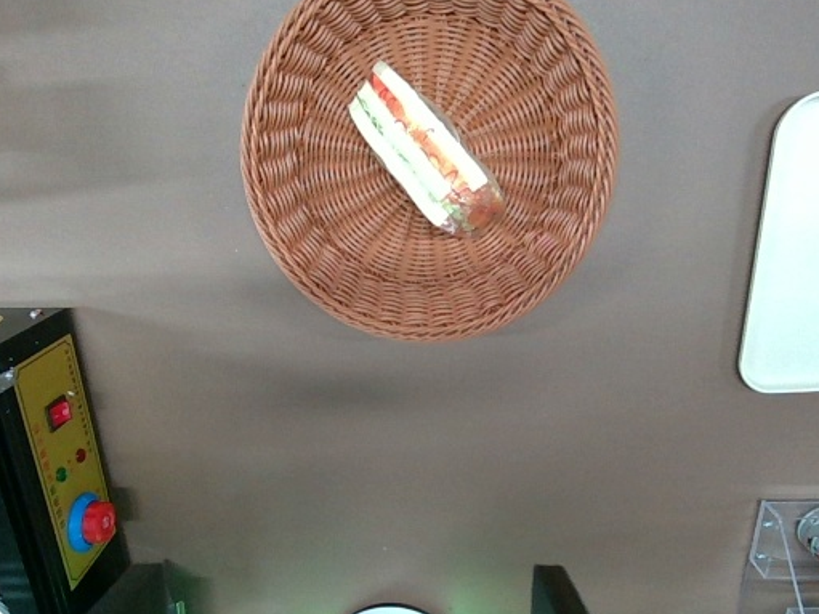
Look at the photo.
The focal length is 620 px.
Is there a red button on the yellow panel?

Yes, there is.

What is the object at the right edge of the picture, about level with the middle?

It is a white tray with rounded corners, partly out of view.

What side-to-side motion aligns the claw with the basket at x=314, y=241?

Left by 2.4 in

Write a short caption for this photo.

Wrapped sandwich in a round wicker basket

